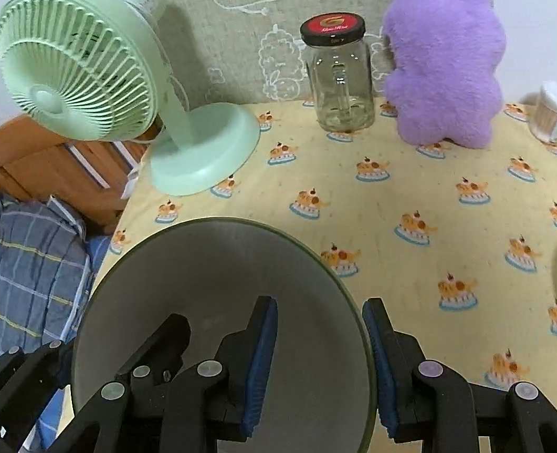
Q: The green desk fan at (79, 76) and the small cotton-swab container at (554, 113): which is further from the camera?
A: small cotton-swab container
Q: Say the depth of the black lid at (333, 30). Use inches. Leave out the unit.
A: 11.4
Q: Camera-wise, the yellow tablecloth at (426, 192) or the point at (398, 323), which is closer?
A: point at (398, 323)
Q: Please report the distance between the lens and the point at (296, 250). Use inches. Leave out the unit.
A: 4.5
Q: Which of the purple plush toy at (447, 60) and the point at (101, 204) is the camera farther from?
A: point at (101, 204)
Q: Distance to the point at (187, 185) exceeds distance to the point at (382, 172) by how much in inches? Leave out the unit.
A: 2.4
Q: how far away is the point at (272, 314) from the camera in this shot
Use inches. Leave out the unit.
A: 4.4
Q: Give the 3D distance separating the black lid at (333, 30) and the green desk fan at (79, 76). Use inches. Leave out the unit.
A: 9.8
